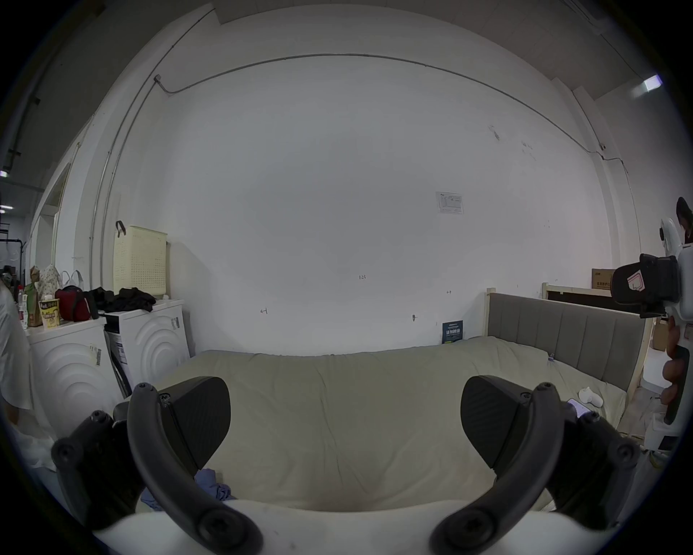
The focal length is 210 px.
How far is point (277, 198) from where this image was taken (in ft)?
4.04

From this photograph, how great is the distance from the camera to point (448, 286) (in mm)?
1303

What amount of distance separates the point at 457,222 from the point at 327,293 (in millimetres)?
1033

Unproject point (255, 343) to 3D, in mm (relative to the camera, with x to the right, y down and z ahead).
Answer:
(-611, 432, 1235)

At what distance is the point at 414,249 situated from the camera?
128.4cm

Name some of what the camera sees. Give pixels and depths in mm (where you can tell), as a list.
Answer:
- crumpled blue-grey cloth (211, 487)
- olive-green bed sheet (355, 405): 657 mm

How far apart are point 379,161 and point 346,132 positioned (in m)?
0.34

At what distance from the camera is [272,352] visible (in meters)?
1.24

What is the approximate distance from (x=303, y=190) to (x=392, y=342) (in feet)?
3.78

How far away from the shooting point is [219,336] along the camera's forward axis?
122.4cm

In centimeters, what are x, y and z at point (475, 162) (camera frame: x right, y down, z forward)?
(106.3, -95.7, 129.5)

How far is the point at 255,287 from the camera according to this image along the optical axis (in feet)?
4.05

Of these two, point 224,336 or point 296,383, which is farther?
point 224,336

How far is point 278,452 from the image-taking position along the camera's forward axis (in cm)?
41.3

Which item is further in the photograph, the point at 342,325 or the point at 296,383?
the point at 342,325

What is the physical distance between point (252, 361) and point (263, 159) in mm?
1324

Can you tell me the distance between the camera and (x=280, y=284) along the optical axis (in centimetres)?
124.3
